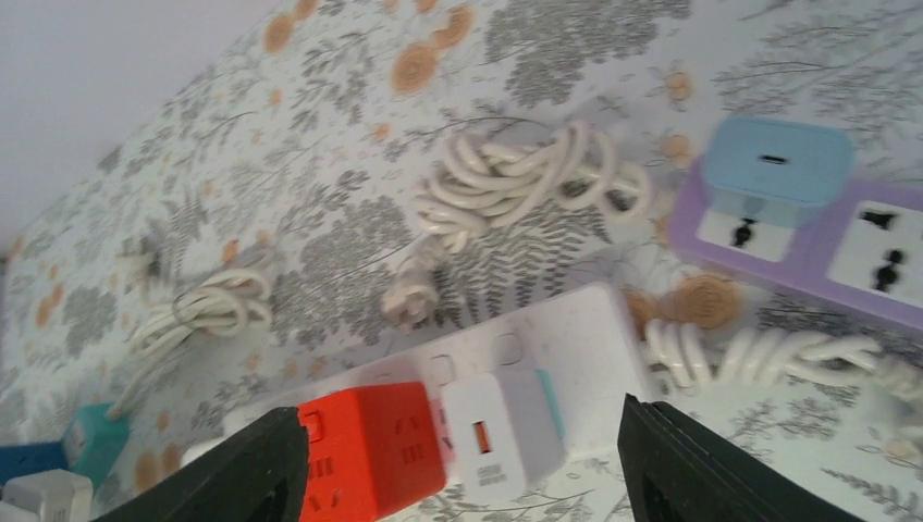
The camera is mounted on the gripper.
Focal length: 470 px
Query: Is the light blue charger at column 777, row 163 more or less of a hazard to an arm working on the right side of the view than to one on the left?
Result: more
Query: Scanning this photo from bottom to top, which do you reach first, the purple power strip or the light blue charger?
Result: the purple power strip
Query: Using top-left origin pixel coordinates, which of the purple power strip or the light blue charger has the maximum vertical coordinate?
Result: the purple power strip
